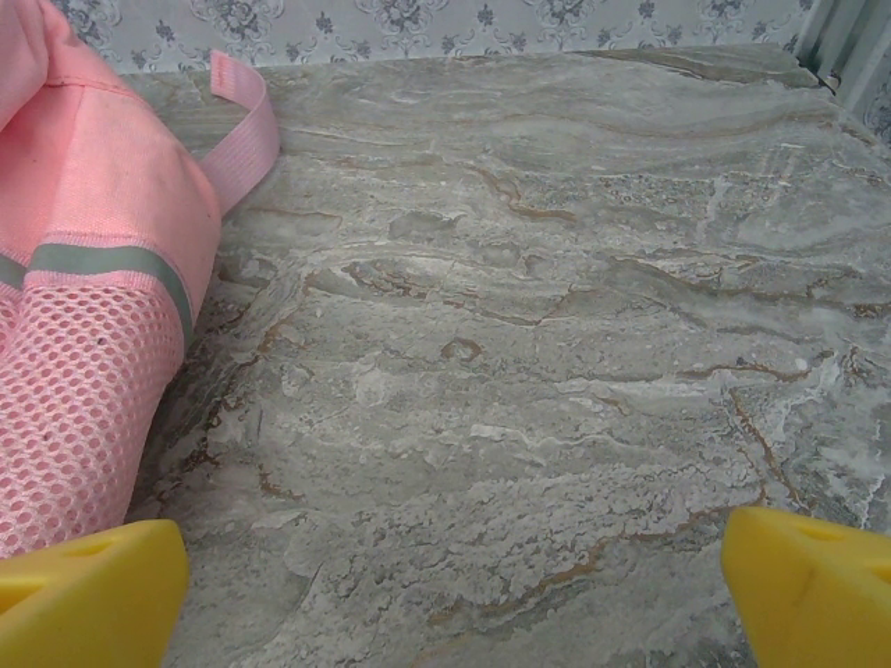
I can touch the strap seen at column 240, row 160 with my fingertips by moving 4 in to the left, 1 in up and 8 in forward.
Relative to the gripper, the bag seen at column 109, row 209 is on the left.
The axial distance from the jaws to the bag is 3 in.
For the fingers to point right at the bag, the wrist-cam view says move up.
